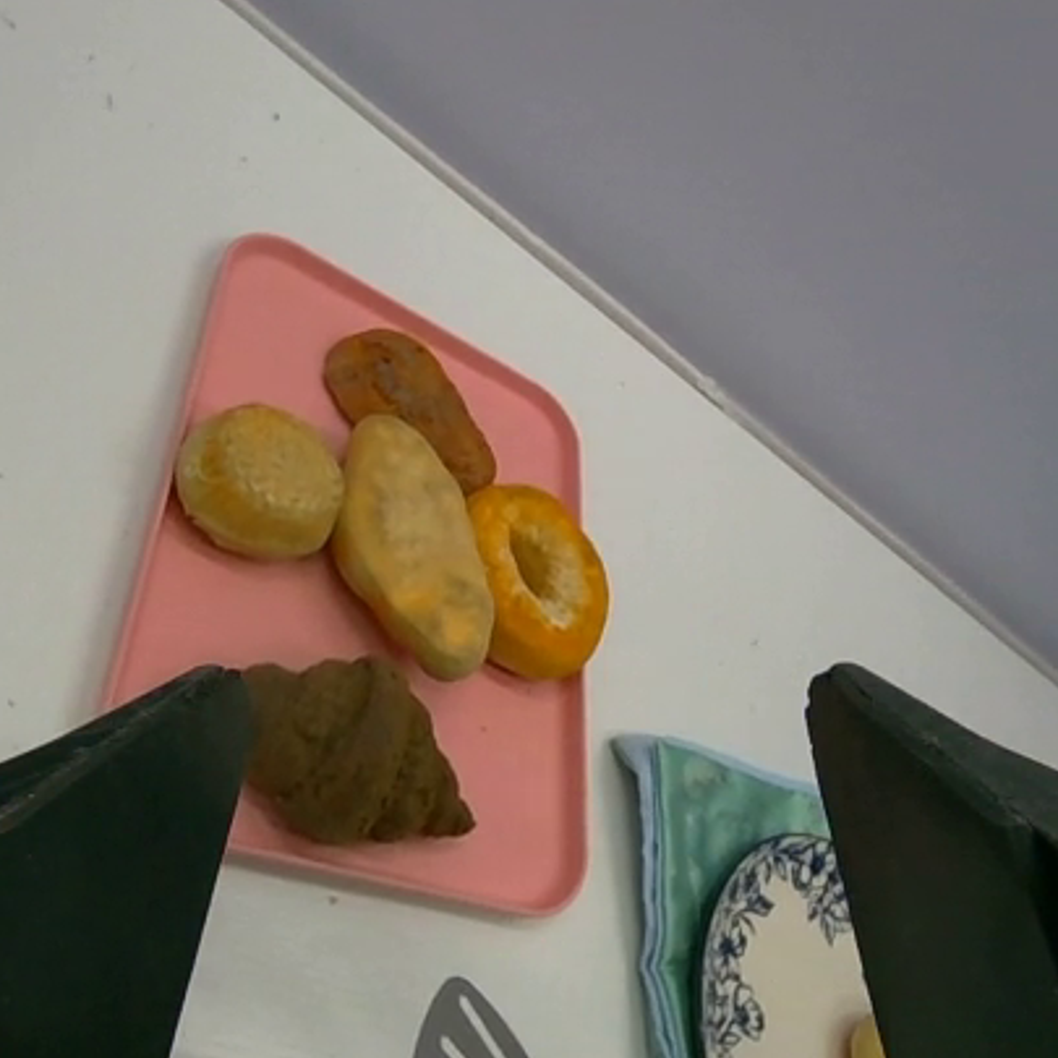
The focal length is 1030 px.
**If this photo were rotated 90 degrees clockwise, would the green cloth @ (709, 808) end up nearer the bottom or top?**
Bottom

**If the photo were mistakenly rotated 180 degrees and then flipped top-to-bottom, which side of centre would the green cloth @ (709, 808) be on, right or left?**
Left

**Which half of the photo would a careless crop have to discard to lose the part of the pink tray @ (205, 602), left or right?**
Left

